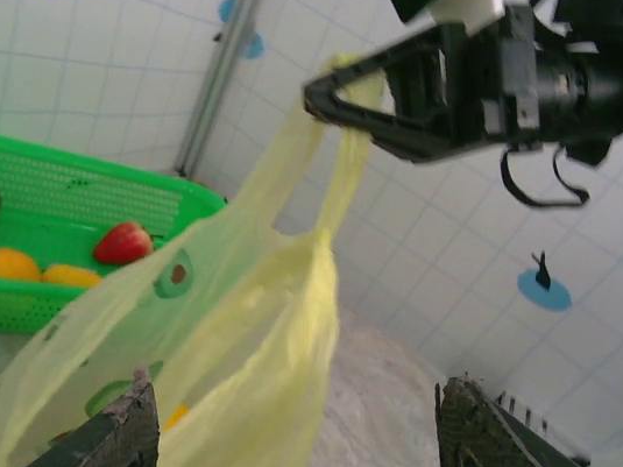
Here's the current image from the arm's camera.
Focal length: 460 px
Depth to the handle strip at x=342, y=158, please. 25.7 cm.
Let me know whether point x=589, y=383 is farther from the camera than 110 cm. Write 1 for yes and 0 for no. 0
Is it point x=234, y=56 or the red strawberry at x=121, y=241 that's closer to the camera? The red strawberry at x=121, y=241.
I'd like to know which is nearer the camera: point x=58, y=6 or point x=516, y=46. Point x=516, y=46.
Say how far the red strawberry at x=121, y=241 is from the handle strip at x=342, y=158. 40.9 cm.
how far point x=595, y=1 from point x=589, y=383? 64.7 cm.
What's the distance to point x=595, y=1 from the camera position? 25.7 cm.
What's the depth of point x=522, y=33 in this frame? 22.4 cm.
